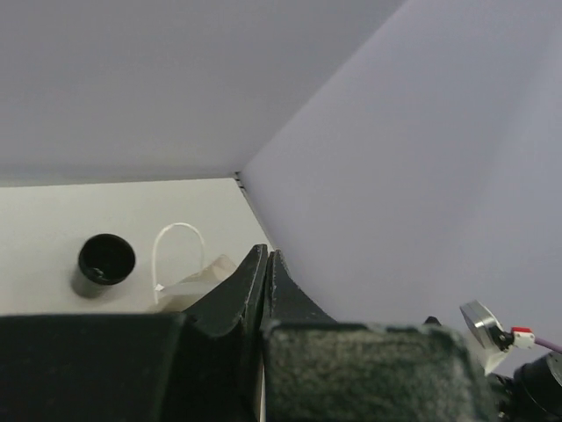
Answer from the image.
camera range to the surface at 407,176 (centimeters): 85.8
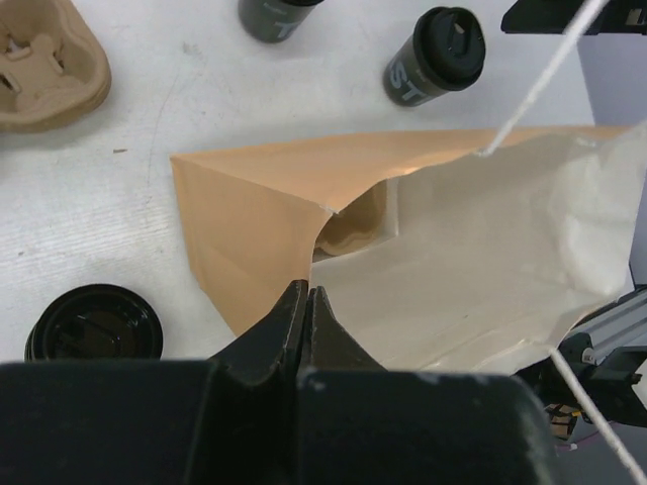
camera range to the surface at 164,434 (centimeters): 3.0
